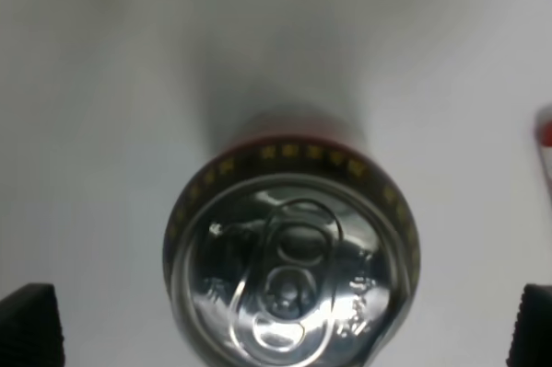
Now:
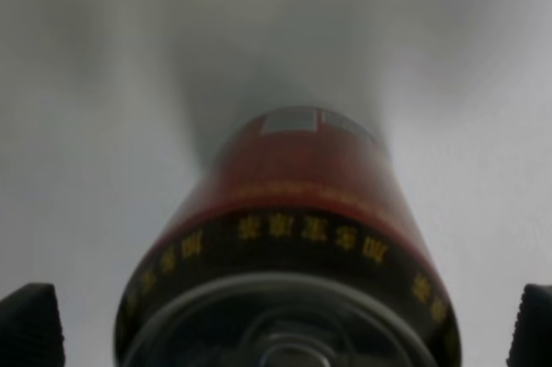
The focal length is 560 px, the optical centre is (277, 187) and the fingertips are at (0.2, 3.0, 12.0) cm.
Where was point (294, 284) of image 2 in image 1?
[302, 184]
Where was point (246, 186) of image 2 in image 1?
[262, 133]
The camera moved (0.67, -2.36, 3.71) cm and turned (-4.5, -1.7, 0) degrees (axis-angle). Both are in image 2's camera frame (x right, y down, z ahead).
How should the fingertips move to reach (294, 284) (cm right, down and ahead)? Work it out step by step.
Same point in image 1: (302, 184)
Lens distortion: small
Without the rotation = (302, 184) rotated by (4.5, 1.7, 0) degrees = (319, 140)
Disparity in y = 140 - 284 = -144 px
Pixels from centre = 140 - 187 = -47 px
Depth = (focal length * move down - pixels from centre * move ahead) / disparity = (560 * (-2.36) - (-47) * 3.71) / (-144) = (-1321.6 - (-174.37)) / (-144) = -1147.23 / (-144) = 8.0 cm
Right of the camera = (x - centre x) * depth / focal length = (294 - 277) * 8.0 / 560 = 0.2 cm
Down from the camera = (y - centre y) * depth / focal length = (284 - 187) * 8.0 / 560 = 1.4 cm
Offset = (right, down, depth) - fingertips = (0.2, 1.4, 8.0) - (0.2, 3.0, 12.0) = (0.0, -1.6, -4.0) cm
Is that point where the fingertips would close? no
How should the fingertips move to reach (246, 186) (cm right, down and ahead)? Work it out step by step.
Same point in image 1: (262, 133)
Lens distortion: small
Without the rotation = (262, 133) rotated by (4.5, 1.7, 0) degrees = (279, 88)
Disparity in y = 88 - 186 = -98 px
Pixels from centre = 88 - 187 = -99 px
Depth = (focal length * move down - pixels from centre * move ahead) / disparity = (560 * (-2.36) - (-99) * 3.71) / (-98) = (-1321.6 - (-367.29)) / (-98) = -954.31 / (-98) = 9.7 cm
Right of the camera = (x - centre x) * depth / focal length = (246 - 277) * 9.7 / 560 = -0.5 cm
Down from the camera = (y - centre y) * depth / focal length = (186 - 187) * 9.7 / 560 = 0.0 cm
Offset = (right, down, depth) - fingertips = (-0.5, 0.0, 9.7) - (0.2, 3.0, 12.0) = (-0.7, -3.0, -2.3) cm
Is that point where the fingertips would close? no
